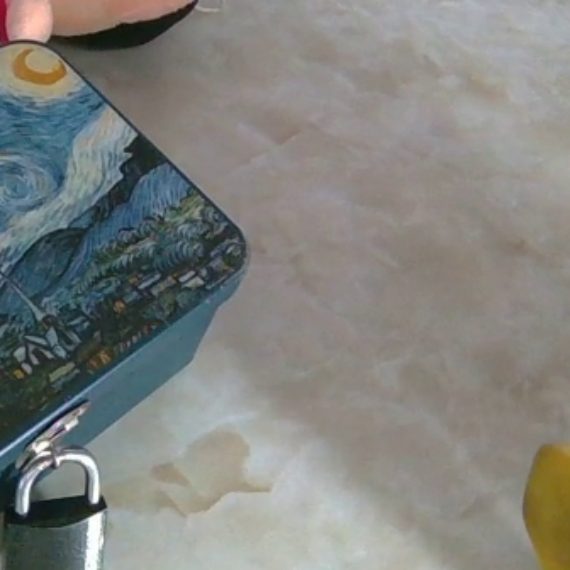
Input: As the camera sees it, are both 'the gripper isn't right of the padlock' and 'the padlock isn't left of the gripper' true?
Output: no
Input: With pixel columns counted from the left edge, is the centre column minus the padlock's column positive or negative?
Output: positive
